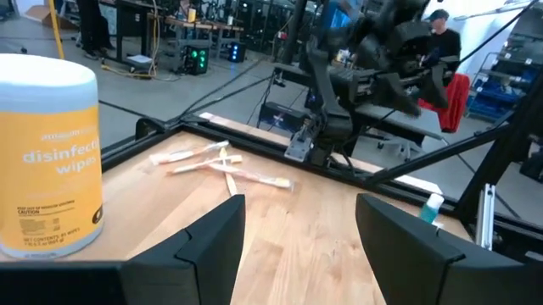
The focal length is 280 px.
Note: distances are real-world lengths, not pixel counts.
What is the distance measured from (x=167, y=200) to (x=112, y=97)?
3122 millimetres

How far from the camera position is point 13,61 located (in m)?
0.272

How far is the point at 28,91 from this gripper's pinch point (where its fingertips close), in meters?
0.269

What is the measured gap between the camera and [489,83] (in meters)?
4.650

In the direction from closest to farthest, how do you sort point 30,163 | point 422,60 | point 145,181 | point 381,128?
point 30,163 → point 422,60 → point 145,181 → point 381,128

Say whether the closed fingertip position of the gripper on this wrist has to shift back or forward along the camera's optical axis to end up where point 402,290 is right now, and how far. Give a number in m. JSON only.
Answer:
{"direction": "back", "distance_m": 0.035}

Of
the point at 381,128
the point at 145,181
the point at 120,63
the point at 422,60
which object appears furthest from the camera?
the point at 120,63

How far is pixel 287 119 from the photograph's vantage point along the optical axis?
3323 millimetres

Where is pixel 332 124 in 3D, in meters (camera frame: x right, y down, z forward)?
(0.133, -0.071, 0.626)

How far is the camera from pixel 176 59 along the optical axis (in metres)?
4.512

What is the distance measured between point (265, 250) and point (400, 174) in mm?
397

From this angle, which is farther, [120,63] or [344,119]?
[120,63]

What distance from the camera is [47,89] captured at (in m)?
0.246

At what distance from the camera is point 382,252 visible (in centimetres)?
8.5

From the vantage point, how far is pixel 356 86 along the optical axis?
0.453m

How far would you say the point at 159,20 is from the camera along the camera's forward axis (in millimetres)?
4116

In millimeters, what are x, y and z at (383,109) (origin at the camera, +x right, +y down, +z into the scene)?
(494, -206, 1239)

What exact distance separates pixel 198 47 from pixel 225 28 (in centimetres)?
85.5

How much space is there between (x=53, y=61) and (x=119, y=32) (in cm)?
455.3

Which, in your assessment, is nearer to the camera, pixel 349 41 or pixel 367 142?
pixel 349 41

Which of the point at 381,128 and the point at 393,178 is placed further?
the point at 381,128

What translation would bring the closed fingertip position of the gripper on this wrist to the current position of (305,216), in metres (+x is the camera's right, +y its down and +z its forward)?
(0.049, 0.096, 0.407)

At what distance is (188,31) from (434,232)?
5.352 metres

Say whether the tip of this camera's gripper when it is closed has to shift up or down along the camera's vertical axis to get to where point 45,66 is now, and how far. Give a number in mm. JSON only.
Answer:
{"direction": "up", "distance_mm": 111}

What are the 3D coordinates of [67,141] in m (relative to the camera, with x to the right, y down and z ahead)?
(-0.208, -0.014, 0.274)

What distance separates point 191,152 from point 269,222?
261mm

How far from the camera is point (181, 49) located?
4.530 m
